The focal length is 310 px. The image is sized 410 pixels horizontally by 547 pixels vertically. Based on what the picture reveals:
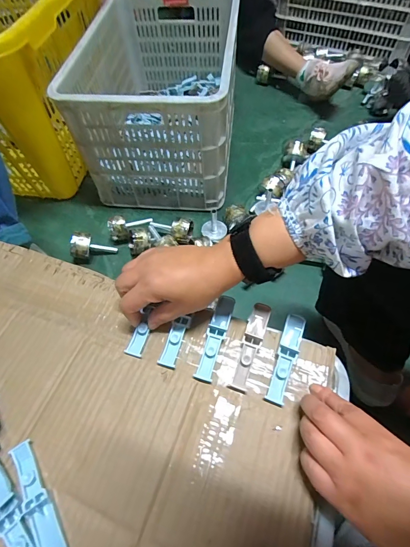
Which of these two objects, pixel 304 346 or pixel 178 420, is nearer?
pixel 178 420

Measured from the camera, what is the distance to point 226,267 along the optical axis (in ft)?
0.963

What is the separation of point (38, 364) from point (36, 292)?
0.316ft

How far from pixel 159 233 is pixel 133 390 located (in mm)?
517

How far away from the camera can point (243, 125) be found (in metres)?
1.045

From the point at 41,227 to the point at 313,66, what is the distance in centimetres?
96.4

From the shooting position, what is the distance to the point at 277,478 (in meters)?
0.279

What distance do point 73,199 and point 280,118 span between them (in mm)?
730

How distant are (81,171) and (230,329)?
756 mm

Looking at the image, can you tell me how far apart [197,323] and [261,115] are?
96.7 centimetres

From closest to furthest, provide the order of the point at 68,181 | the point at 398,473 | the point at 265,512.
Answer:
the point at 398,473, the point at 265,512, the point at 68,181

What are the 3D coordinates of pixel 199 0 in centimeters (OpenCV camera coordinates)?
(-1.4, -76.7, 86.4)

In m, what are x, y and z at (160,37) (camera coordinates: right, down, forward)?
(-0.138, -0.730, 0.950)

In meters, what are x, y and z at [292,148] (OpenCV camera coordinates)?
(0.247, -0.353, 0.869)

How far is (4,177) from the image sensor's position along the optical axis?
21.47 inches

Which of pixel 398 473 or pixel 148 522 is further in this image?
pixel 148 522

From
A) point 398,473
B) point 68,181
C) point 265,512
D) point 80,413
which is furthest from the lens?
point 68,181

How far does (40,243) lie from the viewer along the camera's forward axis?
82.3 centimetres

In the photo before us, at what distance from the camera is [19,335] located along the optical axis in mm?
355

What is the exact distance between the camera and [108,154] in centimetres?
72.2

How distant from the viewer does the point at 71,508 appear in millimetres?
272

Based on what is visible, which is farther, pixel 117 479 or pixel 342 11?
pixel 342 11

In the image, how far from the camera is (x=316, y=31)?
1187 millimetres
